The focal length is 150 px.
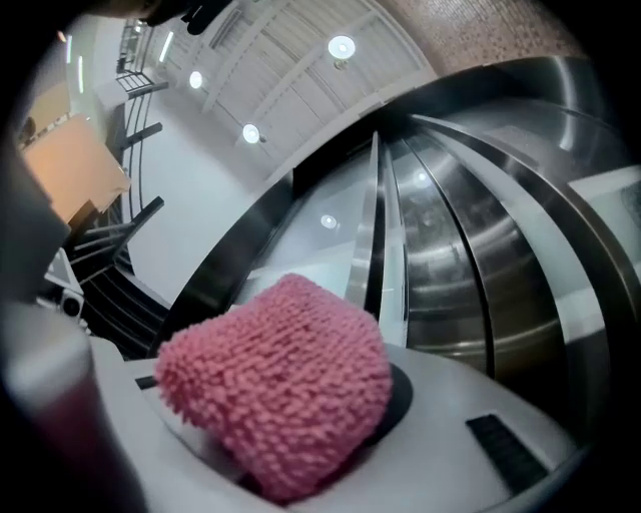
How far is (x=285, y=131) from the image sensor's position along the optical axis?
3595mm

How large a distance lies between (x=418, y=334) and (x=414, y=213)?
221 mm

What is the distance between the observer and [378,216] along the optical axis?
204 millimetres

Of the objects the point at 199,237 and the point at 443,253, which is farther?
the point at 199,237

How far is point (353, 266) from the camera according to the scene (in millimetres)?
163

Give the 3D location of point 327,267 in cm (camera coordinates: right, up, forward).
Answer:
(1.7, -2.7, 36.5)

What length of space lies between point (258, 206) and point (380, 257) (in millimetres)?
989

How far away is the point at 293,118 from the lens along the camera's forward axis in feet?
10.747

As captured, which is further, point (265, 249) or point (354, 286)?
point (265, 249)

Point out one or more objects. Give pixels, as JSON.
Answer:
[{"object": "pink cloth", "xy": [280, 386]}]

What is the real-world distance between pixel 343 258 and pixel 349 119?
12.361 ft

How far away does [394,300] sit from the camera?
7.61 inches

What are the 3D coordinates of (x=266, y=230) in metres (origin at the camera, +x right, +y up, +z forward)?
(-0.354, 0.166, 0.969)

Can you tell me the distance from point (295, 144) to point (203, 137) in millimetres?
2955

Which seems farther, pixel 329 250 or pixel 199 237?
pixel 199 237

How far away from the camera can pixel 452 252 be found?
0.168 metres

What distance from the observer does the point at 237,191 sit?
3.980 meters

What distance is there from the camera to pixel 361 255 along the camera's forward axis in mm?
165
